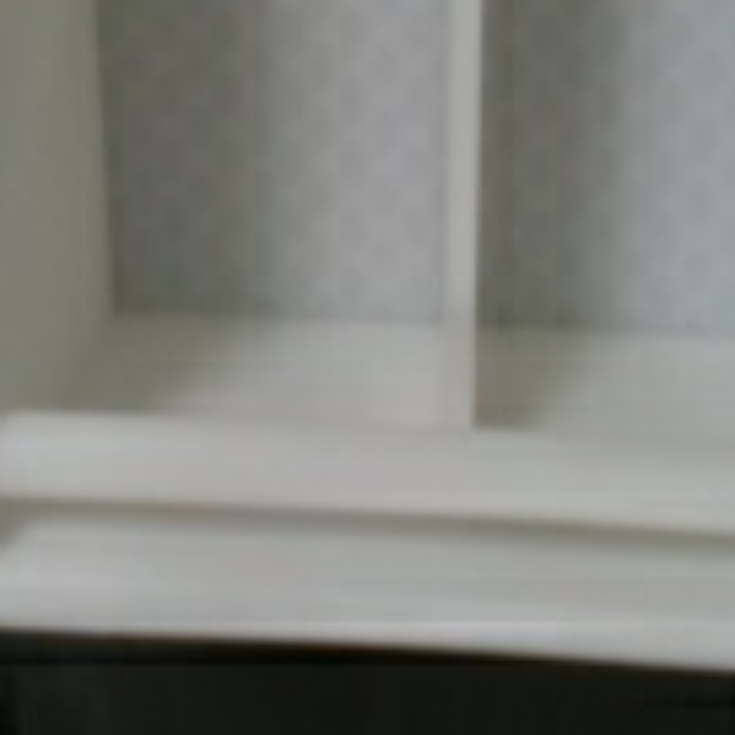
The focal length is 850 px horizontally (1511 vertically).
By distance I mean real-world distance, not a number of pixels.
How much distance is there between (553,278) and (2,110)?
3.65 inches

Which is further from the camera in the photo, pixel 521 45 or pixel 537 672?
pixel 537 672

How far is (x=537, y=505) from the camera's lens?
109mm

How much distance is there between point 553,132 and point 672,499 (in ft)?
0.175

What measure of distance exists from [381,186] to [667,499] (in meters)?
0.064

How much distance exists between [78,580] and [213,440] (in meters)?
0.019

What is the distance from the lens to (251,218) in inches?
6.17

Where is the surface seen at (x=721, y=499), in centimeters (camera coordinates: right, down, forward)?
(4.4, 0.9, 10.7)

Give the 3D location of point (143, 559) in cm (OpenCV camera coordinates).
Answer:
(-2.9, 1.4, 11.2)

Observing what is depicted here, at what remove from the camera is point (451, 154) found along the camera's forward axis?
117mm

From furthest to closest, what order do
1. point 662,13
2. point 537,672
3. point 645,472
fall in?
point 537,672
point 662,13
point 645,472

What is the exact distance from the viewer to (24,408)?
0.410 feet

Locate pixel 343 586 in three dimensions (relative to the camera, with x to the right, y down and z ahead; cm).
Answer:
(-0.3, 1.5, 10.9)

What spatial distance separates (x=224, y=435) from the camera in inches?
4.38

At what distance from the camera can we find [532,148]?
15.0cm

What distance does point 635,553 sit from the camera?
111mm

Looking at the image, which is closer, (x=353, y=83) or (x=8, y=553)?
(x=8, y=553)

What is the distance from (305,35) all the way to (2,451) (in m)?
0.064

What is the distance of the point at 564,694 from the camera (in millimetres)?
175

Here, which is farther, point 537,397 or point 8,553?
point 537,397

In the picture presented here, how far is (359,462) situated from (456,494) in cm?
1.3

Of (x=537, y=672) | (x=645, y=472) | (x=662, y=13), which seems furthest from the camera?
(x=537, y=672)

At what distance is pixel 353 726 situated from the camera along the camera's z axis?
7.08 inches
